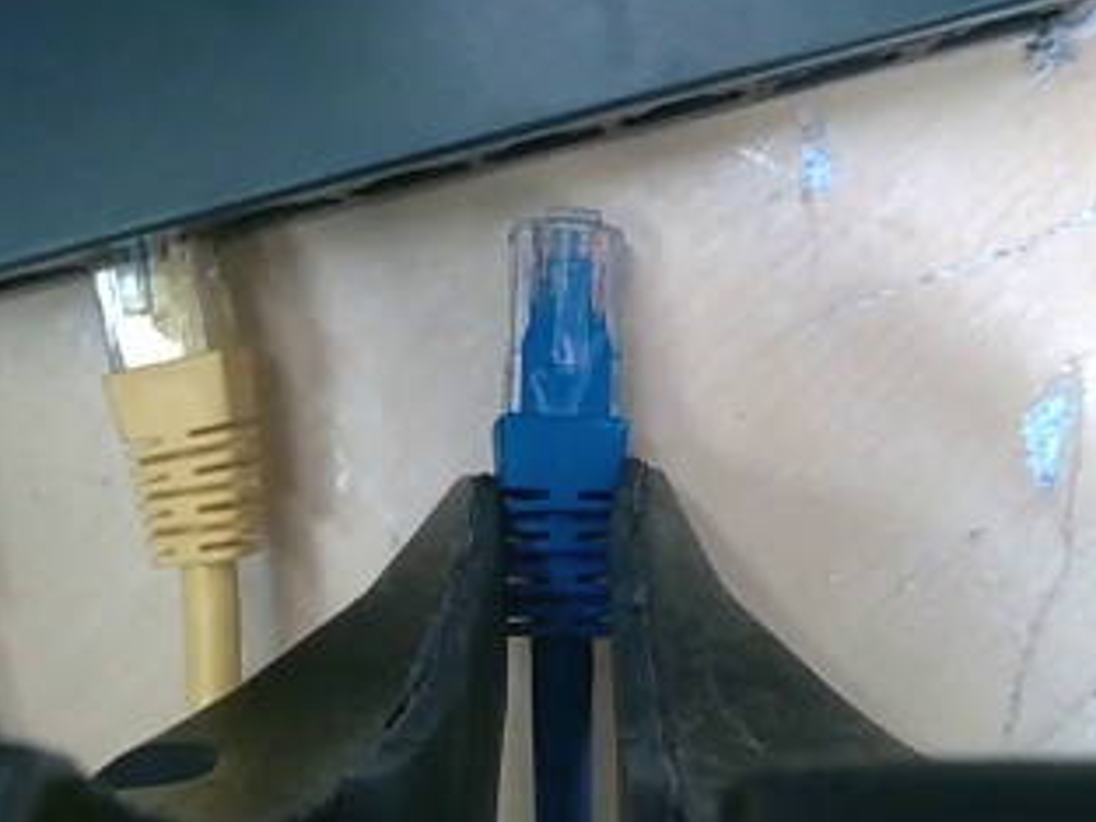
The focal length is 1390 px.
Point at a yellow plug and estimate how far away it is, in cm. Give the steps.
Pixel: (180, 386)
Opposite edges: (138, 482), (256, 451)
Size in pixels = √((256 − 138)² + (482 − 451)²) = 122 px
Actual size ≈ 1.2 cm
Distance from the camera = focal length × actual size ÷ size in pixels = 1390 × 1.2 ÷ 122 = 13.7 cm
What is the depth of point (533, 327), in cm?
14.2
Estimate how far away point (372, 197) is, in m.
0.155
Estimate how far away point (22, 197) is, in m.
0.133
